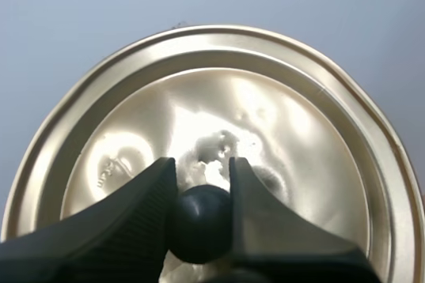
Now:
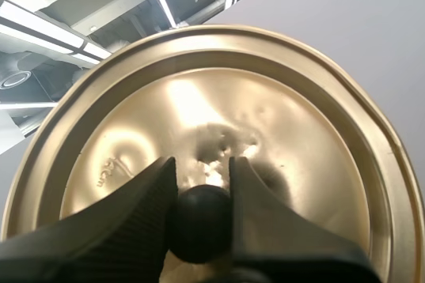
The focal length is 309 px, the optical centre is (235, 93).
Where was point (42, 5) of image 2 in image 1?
out of view
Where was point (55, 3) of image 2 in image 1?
out of view
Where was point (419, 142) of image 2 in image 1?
out of view
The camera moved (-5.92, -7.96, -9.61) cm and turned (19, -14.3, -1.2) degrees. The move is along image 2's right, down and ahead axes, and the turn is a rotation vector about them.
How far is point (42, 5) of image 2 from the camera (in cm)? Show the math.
Same point in image 1: out of view, so can't triangulate
Depth ≈ 207.7 cm
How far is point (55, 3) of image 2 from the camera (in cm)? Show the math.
Same point in image 1: out of view, so can't triangulate
Depth ≈ 213.4 cm
